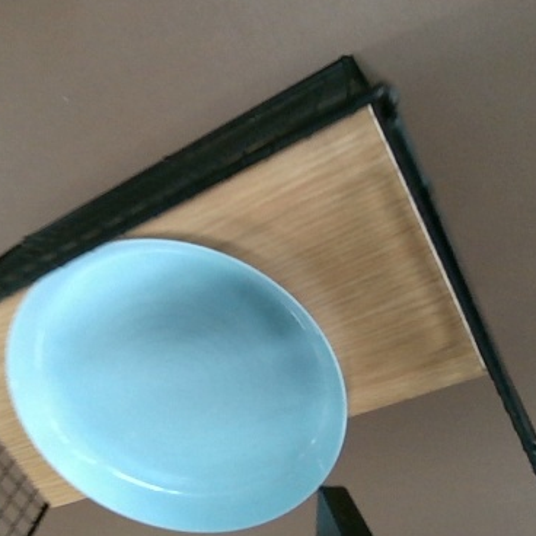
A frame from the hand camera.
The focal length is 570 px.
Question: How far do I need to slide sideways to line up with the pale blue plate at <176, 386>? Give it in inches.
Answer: Right 0.1 in.

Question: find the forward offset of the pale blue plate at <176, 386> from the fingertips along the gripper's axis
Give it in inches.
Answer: Approx. 6.0 in.

